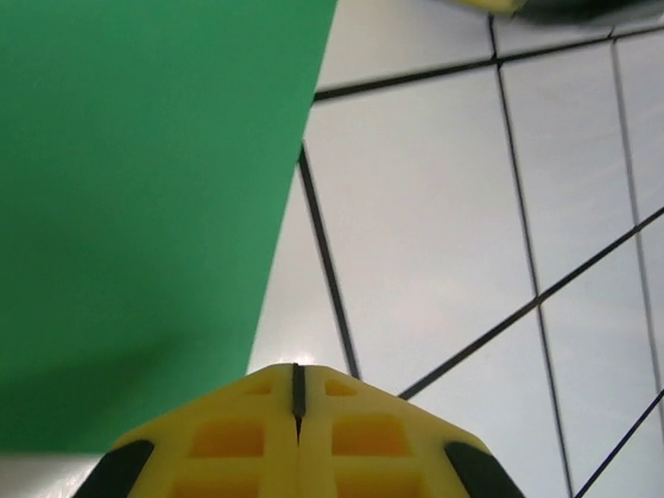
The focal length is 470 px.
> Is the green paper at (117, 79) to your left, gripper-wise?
yes
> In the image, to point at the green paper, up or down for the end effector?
Up, as the camera sees it.
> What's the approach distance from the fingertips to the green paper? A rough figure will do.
4 centimetres from the fingertips.
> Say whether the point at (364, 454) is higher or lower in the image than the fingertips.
The point at (364, 454) is lower in the image.
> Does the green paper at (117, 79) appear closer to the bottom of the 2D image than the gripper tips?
No.
